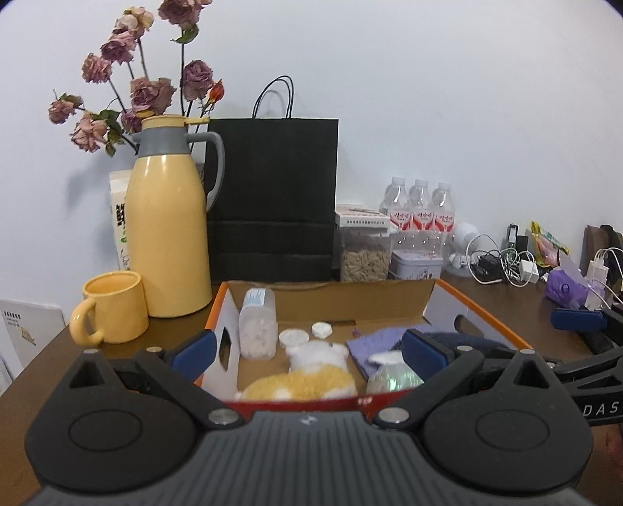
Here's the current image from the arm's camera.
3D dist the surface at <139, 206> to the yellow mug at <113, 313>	15.7 centimetres
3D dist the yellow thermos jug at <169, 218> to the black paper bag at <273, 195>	21.1 centimetres
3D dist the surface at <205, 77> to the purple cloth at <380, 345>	48.8 centimetres
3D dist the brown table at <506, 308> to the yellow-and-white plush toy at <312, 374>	47.6 centimetres
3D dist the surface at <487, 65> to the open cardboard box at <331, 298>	78.8 centimetres
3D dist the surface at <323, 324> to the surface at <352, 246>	20.2 centimetres
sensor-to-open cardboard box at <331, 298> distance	41.8 centimetres
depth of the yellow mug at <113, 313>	32.1 centimetres
